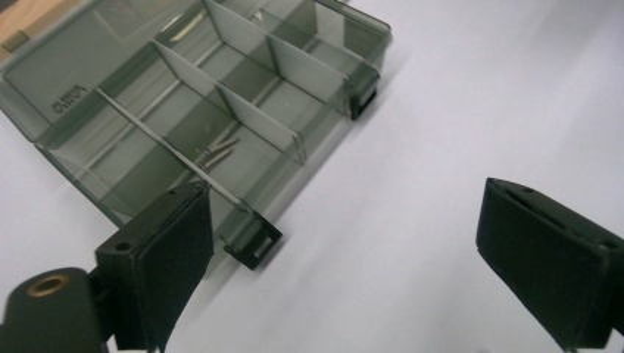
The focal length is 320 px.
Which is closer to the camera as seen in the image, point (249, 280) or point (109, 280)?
point (109, 280)

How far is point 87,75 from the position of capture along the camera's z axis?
253mm

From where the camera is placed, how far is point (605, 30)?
23.8 cm

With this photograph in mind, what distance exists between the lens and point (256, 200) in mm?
177

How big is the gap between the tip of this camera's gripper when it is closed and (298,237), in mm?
91

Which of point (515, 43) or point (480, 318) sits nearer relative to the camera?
point (480, 318)

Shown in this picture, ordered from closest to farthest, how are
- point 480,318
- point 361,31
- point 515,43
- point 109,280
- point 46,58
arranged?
point 109,280, point 480,318, point 361,31, point 515,43, point 46,58

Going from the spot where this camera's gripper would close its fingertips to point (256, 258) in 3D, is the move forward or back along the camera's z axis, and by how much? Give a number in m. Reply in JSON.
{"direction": "forward", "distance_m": 0.071}

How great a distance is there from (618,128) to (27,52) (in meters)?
0.448

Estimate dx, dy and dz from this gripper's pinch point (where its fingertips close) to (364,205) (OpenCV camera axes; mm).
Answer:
(23, 11, 89)

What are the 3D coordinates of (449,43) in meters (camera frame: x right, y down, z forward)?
(0.106, -0.103, 0.245)

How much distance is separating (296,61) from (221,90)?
0.174 ft

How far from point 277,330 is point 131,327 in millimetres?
128

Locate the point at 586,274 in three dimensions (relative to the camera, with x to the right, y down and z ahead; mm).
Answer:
(55, 20, 63)

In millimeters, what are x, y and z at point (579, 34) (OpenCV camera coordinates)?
(201, -107, 239)

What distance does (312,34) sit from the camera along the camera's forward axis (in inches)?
9.78

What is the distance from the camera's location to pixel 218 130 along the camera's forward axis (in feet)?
0.727

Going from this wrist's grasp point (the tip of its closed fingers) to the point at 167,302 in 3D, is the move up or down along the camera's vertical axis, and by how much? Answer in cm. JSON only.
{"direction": "down", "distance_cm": 2.1}

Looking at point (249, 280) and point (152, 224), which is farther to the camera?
point (249, 280)

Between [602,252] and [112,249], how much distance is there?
0.307 ft

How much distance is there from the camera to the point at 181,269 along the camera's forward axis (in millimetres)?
77

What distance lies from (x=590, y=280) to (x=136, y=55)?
0.802ft

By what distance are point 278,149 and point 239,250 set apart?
0.249 feet

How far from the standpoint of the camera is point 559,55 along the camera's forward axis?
233mm

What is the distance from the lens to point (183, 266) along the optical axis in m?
0.078

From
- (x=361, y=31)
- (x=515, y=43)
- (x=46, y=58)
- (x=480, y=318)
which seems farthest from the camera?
(x=46, y=58)

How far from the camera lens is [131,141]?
0.757 feet
